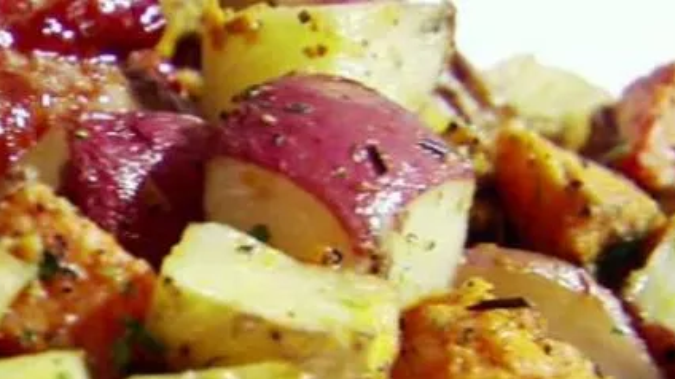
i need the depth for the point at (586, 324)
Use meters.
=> ~0.321 m
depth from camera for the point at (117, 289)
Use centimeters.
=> ~28.1 cm
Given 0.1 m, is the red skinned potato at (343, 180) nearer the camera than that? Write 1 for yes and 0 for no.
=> 0
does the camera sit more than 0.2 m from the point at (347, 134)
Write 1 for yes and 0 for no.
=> 1
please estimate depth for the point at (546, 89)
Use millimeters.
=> ~400 mm
